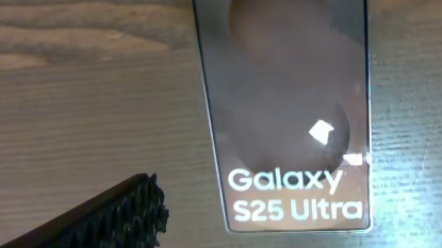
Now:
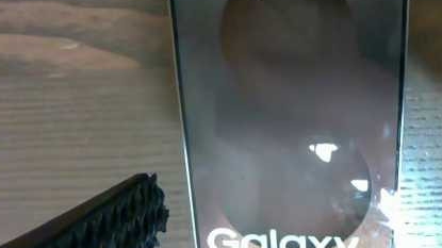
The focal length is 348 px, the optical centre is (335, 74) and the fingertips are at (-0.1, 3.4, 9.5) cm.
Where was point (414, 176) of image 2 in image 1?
[383, 123]
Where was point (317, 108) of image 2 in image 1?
[305, 74]
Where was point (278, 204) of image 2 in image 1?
[280, 148]
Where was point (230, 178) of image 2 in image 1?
[242, 130]
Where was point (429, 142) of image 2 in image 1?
[393, 96]
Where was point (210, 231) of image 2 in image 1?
[230, 171]
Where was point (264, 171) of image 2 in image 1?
[268, 123]
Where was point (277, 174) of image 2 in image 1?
[277, 125]
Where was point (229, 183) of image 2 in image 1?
[243, 134]
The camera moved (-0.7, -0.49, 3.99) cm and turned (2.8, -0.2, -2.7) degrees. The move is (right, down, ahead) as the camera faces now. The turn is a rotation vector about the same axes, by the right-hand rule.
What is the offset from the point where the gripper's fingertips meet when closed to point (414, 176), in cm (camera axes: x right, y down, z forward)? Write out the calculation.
Match in image 1: (383, 123)
Lens distortion: small
With the camera's turn undone = (383, 123) rotated by (-2.8, 0.2, 2.7) degrees = (382, 143)
Shift in y = 143 - 176 = -33 px
Pixels from centre = 143 - 74 = 69 px
Depth = (focal length · move down - pixels from centre · move ahead) / shift = (348 · (-0.49) - 69 · 3.99) / (-33) = (-170.52 - 275.31) / (-33) = -445.83 / (-33) = 13.5 cm
Right of the camera = (x - centre x) · depth / focal length = (414 - 335) · 13.5 / 348 = 3.1 cm
Down from the camera = (y - centre y) · depth / focal length = (176 - 74) · 13.5 / 348 = 4.0 cm
From the fingertips = (right, down, depth) - fingertips = (3.1, 4.0, 13.5) - (-0.1, 3.4, 9.5) = (3.2, 0.6, 4.0) cm
Between the fingers? no
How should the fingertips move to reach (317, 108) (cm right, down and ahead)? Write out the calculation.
Match in image 1: (305, 74)
Lens distortion: small
With the camera's turn undone = (305, 74) rotated by (-2.8, 0.2, 2.7) degrees = (306, 90)
Shift in y = 90 - 108 = -18 px
Pixels from centre = 90 - 74 = 16 px
Depth = (focal length · move down - pixels from centre · move ahead) / shift = (348 · (-0.49) - 16 · 3.99) / (-18) = (-170.52 - 63.84) / (-18) = -234.36 / (-18) = 13.0 cm
Right of the camera = (x - centre x) · depth / focal length = (317 - 335) · 13.0 / 348 = -0.7 cm
Down from the camera = (y - centre y) · depth / focal length = (108 - 74) · 13.0 / 348 = 1.3 cm
From the fingertips = (right, down, depth) - fingertips = (-0.7, 1.3, 13.0) - (-0.1, 3.4, 9.5) = (-0.6, -2.1, 3.5) cm
Between the fingers? no
